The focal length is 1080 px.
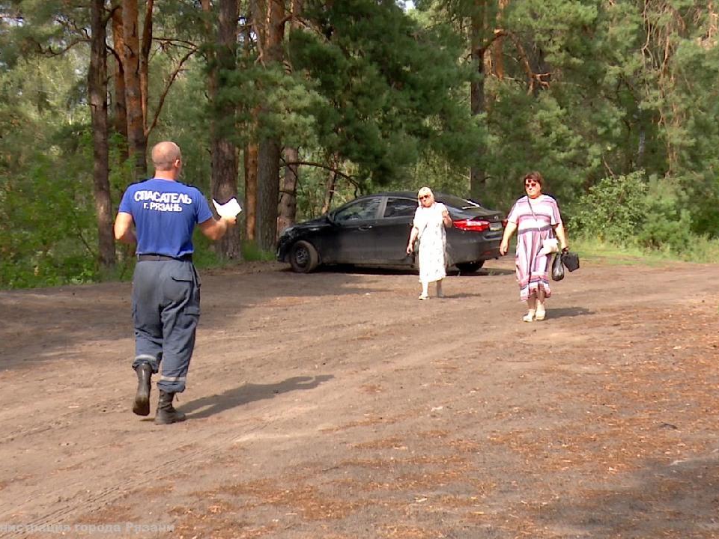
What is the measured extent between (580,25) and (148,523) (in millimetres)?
34680

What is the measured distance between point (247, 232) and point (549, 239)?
1141 inches

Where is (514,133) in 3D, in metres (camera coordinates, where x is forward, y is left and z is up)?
(39.45, -5.70, 4.99)

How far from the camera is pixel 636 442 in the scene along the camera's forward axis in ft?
22.9

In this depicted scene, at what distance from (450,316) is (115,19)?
2275cm

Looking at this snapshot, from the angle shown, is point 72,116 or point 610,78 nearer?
point 610,78

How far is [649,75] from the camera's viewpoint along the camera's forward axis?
37139 millimetres

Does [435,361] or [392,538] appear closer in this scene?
[392,538]

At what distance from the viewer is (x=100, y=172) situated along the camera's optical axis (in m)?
27.7

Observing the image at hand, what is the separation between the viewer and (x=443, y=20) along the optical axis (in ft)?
130

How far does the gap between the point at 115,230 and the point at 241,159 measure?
49.7 meters

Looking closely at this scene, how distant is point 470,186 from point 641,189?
5865mm

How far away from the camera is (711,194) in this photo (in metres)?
38.8

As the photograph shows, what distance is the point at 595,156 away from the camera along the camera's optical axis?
127 ft

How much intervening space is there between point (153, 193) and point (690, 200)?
1348 inches

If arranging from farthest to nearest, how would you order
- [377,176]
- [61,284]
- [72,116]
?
1. [72,116]
2. [377,176]
3. [61,284]

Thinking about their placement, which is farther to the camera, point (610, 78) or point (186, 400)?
point (610, 78)

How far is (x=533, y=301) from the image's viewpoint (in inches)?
556

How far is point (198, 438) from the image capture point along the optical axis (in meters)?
7.56

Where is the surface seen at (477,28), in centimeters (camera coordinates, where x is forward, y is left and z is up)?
(3666, -402, 824)

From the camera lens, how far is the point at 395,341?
12508 mm

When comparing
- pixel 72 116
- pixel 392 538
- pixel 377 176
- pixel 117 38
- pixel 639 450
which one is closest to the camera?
pixel 392 538

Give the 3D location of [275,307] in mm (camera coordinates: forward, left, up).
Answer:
(17123, 1330, -602)
